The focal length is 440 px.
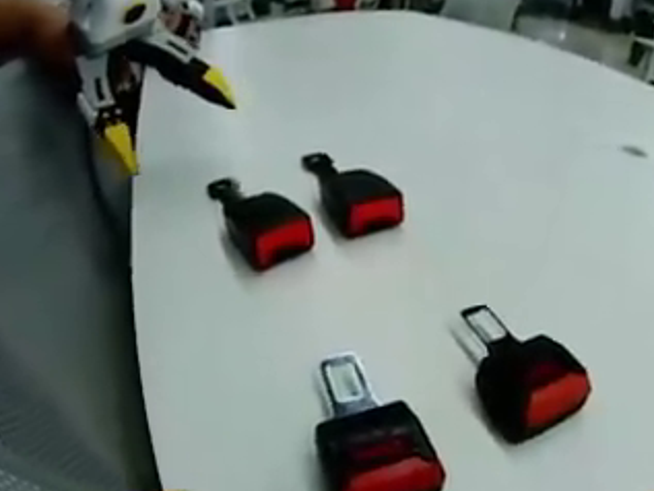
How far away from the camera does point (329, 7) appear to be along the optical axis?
193.14 inches

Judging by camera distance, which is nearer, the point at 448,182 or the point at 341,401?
the point at 341,401

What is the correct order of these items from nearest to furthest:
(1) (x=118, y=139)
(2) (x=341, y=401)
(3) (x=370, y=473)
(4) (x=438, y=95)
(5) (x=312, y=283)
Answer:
1. (3) (x=370, y=473)
2. (2) (x=341, y=401)
3. (5) (x=312, y=283)
4. (1) (x=118, y=139)
5. (4) (x=438, y=95)

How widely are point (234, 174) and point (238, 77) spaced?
457 millimetres

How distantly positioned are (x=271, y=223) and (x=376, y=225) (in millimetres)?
85

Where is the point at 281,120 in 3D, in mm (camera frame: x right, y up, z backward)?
(-66, 171, -584)

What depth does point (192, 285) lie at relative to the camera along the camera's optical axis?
0.313 metres

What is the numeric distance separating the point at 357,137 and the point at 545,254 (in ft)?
0.914

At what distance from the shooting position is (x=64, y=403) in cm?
19.5

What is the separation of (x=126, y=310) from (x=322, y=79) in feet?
1.866

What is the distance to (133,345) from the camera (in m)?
0.293

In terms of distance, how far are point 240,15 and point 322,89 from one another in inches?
167.75

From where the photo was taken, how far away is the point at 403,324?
0.882ft

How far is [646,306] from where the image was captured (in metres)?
0.262

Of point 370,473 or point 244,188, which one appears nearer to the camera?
point 370,473

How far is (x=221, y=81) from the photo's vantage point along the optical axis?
38.7cm

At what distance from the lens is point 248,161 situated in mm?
478

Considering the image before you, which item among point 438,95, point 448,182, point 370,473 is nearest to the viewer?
point 370,473

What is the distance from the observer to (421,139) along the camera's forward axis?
1.660 feet

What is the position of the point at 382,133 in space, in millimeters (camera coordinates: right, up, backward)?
(65, 139, -526)

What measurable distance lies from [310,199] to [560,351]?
261 millimetres

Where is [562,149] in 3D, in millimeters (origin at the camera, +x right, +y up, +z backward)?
(291, 129, -488)

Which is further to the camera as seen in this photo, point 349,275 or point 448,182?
point 448,182
